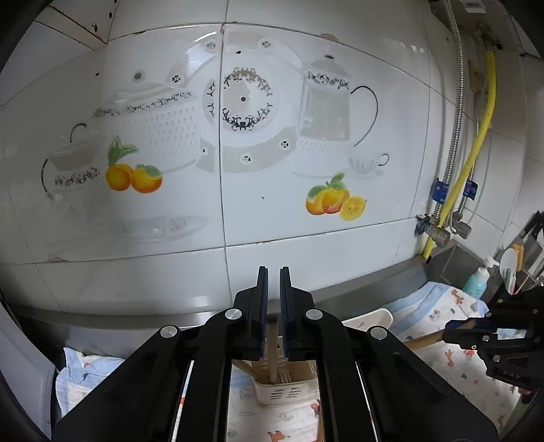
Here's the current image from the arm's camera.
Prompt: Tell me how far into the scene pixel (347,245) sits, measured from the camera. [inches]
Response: 12.3 inches.

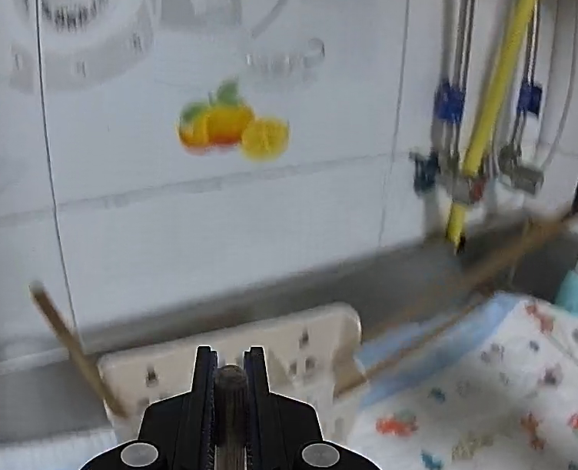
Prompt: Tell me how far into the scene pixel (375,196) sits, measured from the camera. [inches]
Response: 19.6 inches.

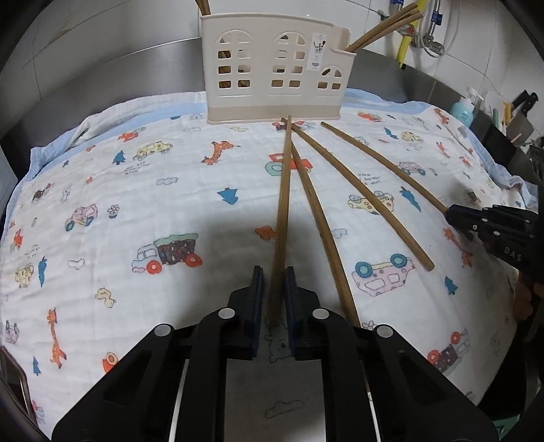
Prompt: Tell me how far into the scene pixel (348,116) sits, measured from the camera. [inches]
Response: 11.5 inches.

